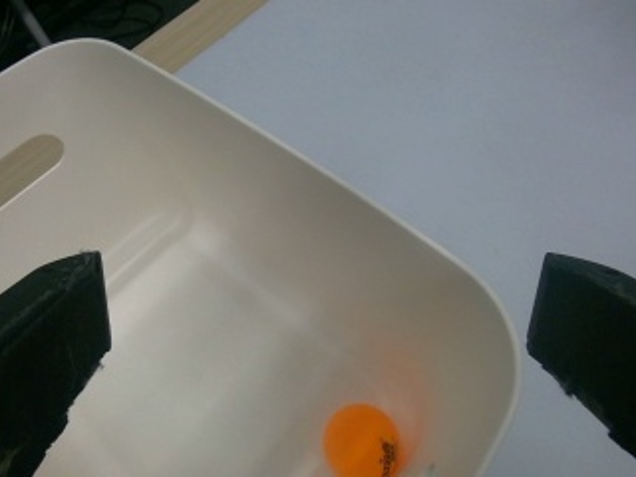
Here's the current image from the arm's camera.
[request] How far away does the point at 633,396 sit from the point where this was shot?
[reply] 74 mm or so.
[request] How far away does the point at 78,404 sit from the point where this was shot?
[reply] 262 mm or so.
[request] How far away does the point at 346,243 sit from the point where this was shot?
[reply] 190 mm or so.
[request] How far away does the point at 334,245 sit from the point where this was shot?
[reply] 200 mm or so.
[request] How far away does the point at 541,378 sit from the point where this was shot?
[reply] 269 mm or so.
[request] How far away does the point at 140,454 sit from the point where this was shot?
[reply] 249 mm or so.
